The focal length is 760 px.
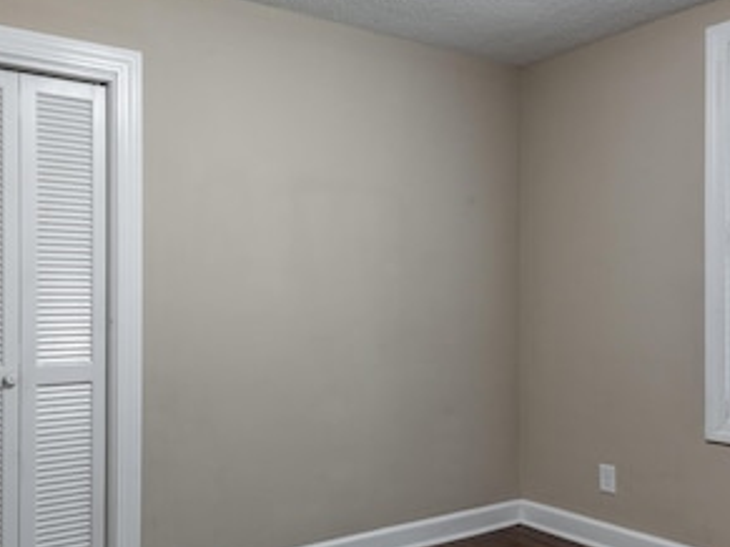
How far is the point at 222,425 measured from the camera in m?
3.05

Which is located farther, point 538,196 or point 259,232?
point 538,196

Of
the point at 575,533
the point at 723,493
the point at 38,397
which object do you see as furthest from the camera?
the point at 575,533

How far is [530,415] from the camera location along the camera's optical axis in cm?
405

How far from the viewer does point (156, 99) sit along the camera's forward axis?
116 inches

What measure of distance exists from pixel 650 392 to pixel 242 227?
6.49 ft

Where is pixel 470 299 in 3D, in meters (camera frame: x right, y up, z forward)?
(0.53, -0.14, 3.93)

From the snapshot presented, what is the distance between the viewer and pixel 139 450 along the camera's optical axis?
9.23 feet

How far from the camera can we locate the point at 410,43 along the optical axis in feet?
12.2

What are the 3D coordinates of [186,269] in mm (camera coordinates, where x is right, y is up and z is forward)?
(-713, 9, 2992)

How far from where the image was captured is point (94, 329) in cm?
280

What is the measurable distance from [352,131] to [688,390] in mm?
1870

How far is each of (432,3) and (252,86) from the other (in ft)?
2.74

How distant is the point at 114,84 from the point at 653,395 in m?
2.64

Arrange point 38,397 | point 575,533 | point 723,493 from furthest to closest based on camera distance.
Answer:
point 575,533
point 723,493
point 38,397

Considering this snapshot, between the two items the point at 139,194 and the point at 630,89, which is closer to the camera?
the point at 139,194

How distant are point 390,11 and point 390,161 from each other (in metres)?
0.67

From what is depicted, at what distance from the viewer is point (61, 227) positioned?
8.99ft

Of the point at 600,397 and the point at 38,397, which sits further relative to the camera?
the point at 600,397

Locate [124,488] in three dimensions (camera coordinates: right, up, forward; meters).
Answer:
(-0.91, -0.81, 2.77)

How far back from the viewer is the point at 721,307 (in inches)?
127

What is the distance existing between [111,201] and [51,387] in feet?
2.37

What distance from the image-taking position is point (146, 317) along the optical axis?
2.88 metres
